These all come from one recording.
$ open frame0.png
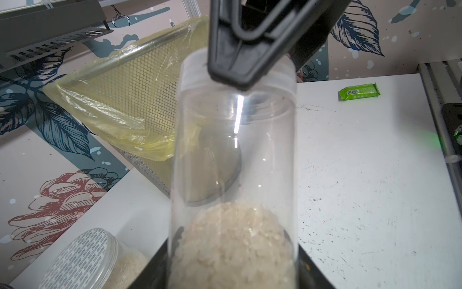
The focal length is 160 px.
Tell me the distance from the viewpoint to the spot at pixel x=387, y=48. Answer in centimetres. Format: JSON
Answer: {"result_cm": 45.9}
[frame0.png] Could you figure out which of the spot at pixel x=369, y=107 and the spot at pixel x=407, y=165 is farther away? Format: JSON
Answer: {"result": "spot at pixel x=369, y=107"}
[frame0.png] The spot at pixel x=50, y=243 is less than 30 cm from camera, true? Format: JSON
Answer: {"result": false}
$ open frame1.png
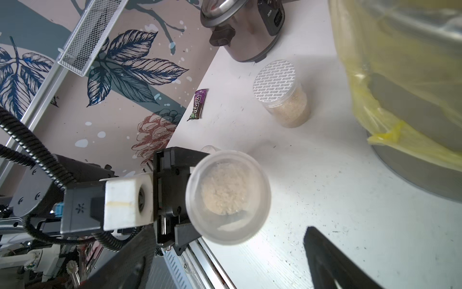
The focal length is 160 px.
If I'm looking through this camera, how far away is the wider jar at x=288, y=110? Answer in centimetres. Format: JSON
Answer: {"result_cm": 31.9}
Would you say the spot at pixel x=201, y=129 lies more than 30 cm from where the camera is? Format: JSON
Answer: {"result": true}
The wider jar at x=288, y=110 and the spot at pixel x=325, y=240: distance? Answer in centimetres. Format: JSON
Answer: {"result_cm": 26.9}
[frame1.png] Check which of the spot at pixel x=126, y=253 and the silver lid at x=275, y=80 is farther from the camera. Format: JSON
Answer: {"result": "silver lid at x=275, y=80"}
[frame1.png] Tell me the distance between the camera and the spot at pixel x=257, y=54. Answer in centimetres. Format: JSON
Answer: {"result_cm": 47.9}
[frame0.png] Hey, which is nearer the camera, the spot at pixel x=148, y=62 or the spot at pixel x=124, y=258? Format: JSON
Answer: {"result": "spot at pixel x=148, y=62"}
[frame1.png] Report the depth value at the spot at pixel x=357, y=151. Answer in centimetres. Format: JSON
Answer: {"result_cm": 29.3}
